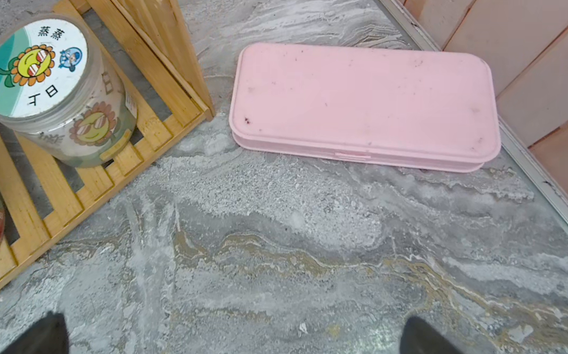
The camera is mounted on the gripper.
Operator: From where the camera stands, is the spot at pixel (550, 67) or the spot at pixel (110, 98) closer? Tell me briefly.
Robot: Closer: the spot at pixel (110, 98)
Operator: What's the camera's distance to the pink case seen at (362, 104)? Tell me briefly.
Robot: Approximately 11.5 inches.
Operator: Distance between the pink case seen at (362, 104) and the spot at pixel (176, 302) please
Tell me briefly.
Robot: Around 8.1 inches.
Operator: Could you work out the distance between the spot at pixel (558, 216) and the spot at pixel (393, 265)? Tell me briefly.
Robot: About 5.1 inches.
